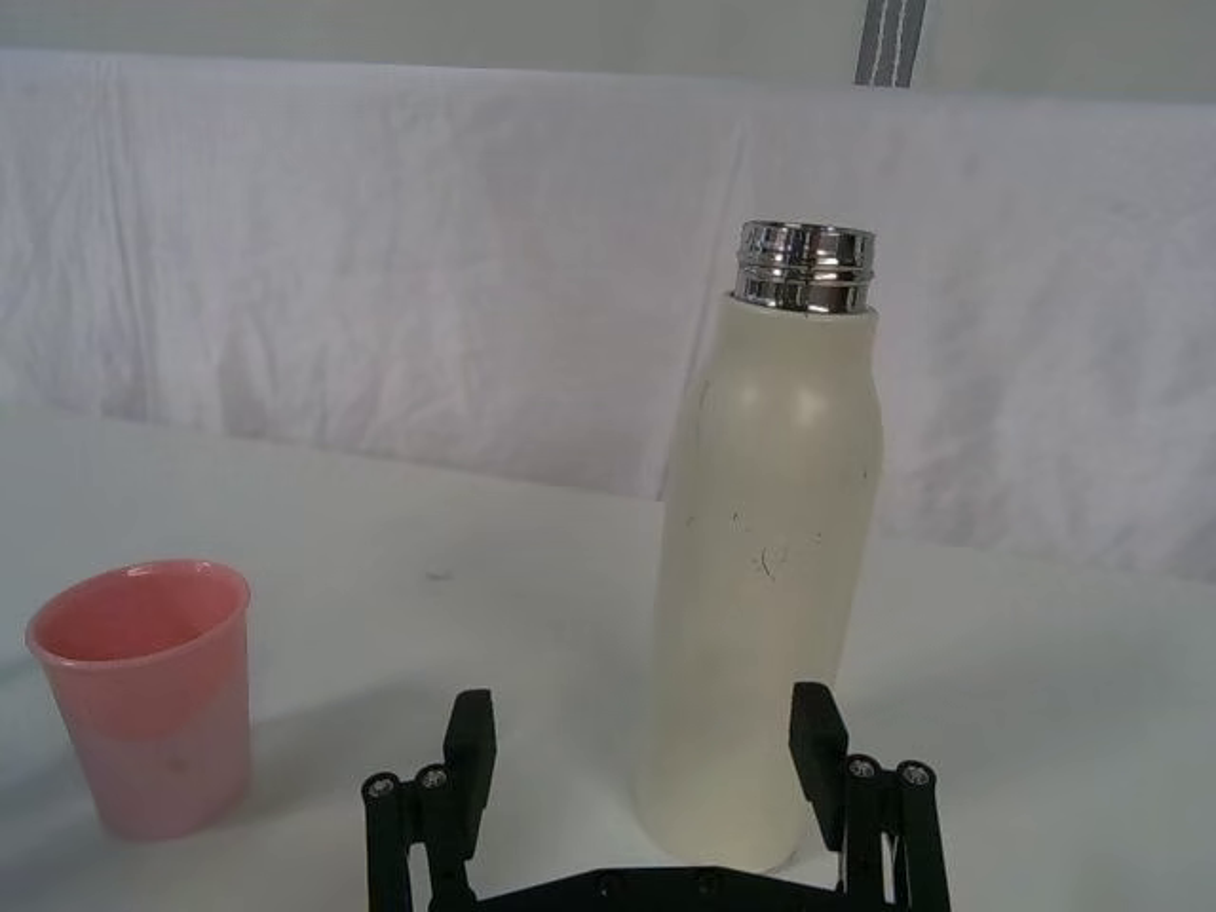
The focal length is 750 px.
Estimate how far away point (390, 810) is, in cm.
14.4
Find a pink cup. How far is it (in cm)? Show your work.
Position in the image: (162, 745)
Edges: (137, 565), (140, 839)
Span in pixels = √((140 - 137)² + (839 - 565)²) = 274 px
Real span ≈ 9.9 cm
Distance from the camera = focal length × real span / span in pixels = 750 × 9.9 / 274 = 27.1 cm
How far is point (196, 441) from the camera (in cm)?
63.7
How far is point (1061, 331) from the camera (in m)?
0.543
